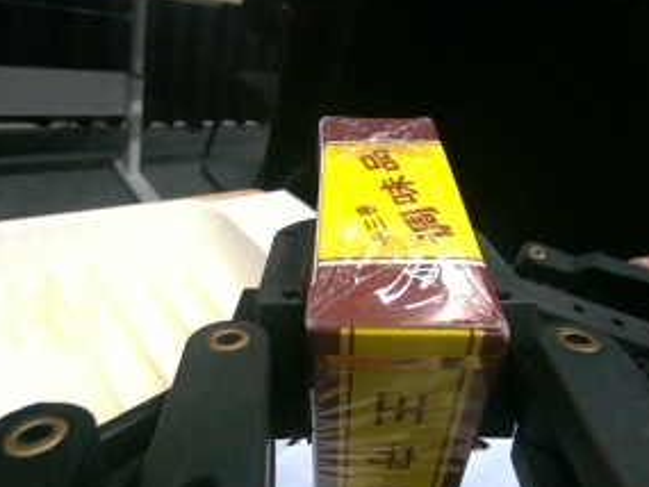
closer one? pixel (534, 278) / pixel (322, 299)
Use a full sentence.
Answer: Measured from the camera, the closer of pixel (534, 278) and pixel (322, 299) is pixel (322, 299).
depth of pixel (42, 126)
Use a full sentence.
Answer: In this image, the depth of pixel (42, 126) is roughly 203.2 centimeters.
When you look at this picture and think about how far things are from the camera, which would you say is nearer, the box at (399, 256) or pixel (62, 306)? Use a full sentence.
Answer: Of the box at (399, 256) and pixel (62, 306), the lower depth value goes to the box at (399, 256).
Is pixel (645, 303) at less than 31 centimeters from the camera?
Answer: yep
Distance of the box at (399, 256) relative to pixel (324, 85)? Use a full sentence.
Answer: The actual distance between pixel (324, 85) and the box at (399, 256) is close to 145.6 centimeters.
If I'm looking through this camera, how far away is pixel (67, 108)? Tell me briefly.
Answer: Pixel (67, 108) is at a depth of 163.3 centimeters.
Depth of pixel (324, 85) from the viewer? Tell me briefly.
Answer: The image puts pixel (324, 85) at a depth of 145.7 centimeters.
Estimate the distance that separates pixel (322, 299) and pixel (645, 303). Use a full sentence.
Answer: A straight line from pixel (322, 299) to pixel (645, 303) would be 11.6 centimeters long.
